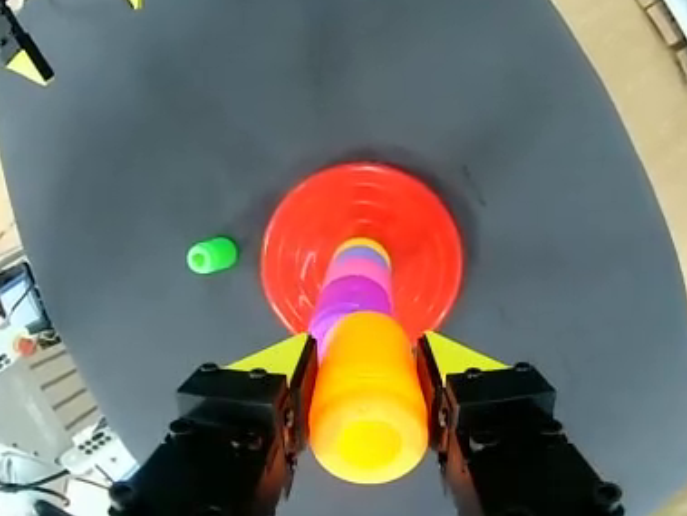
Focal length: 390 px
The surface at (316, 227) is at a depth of 31 centimetres.
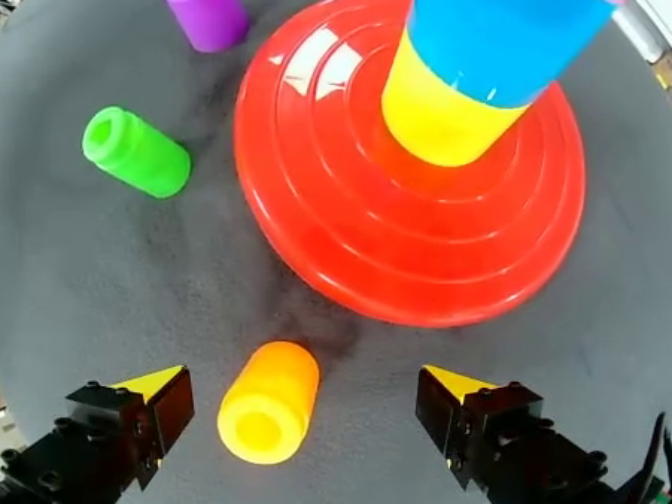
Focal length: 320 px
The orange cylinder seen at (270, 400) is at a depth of 8 centimetres.
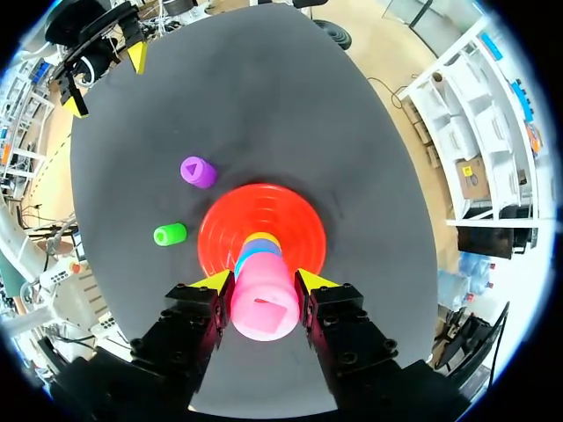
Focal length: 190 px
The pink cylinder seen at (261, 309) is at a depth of 7 centimetres.
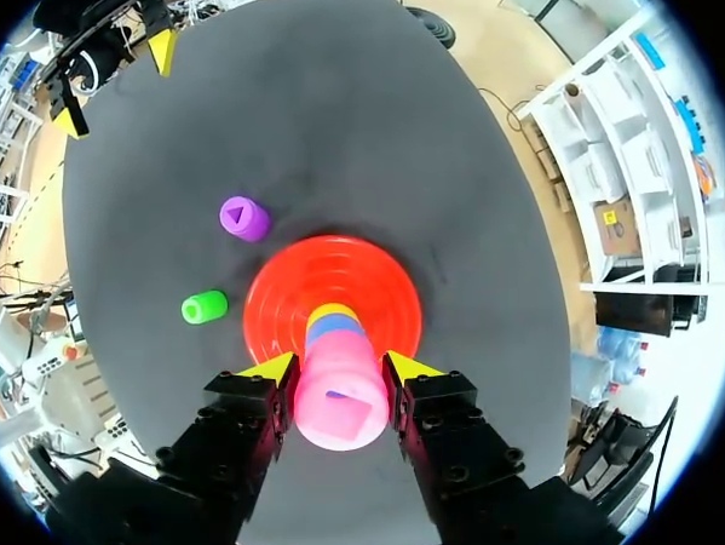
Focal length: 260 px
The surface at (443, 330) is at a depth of 26 centimetres.
